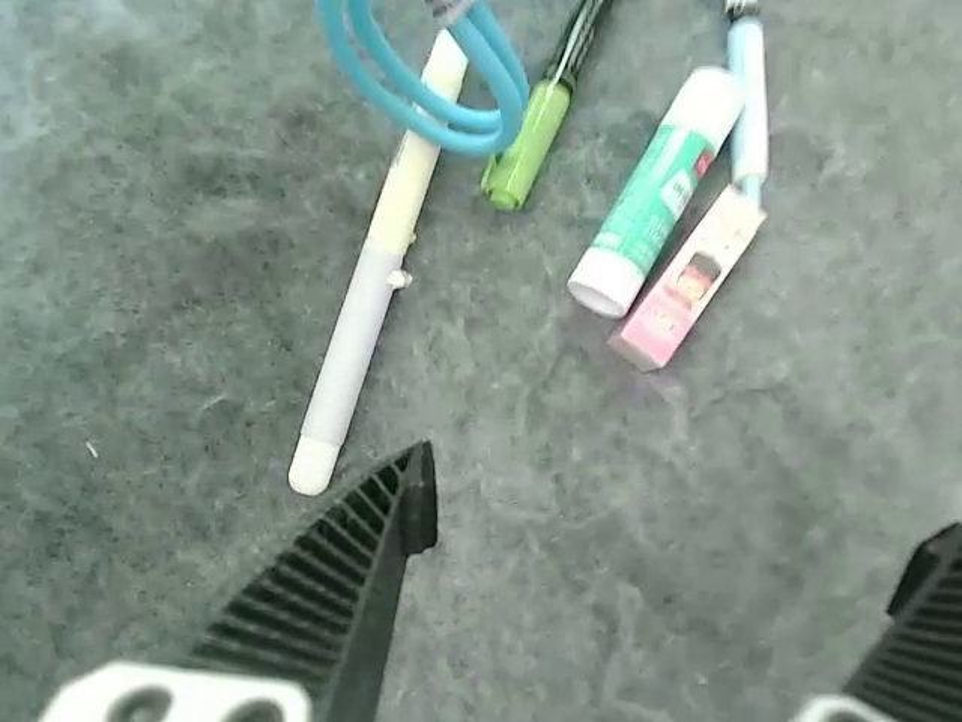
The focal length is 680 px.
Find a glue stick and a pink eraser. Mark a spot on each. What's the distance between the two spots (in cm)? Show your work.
Glue stick: at (606, 282), depth ≈ 19.5 cm
Pink eraser: at (669, 309), depth ≈ 19.8 cm
Gap in the image plane ≈ 2.0 cm
Depth gap = 19.8 - 19.5 = 0.3 cm
Total distance = sqrt(gap in the image plane^2 + depth gap^2) = sqrt(2.0^2 + 0.3^2) = 2.0 cm
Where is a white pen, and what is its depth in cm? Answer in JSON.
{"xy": [379, 277], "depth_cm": 19.5}
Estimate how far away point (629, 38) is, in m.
0.221
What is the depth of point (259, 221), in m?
0.197
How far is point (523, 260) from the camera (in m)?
0.206
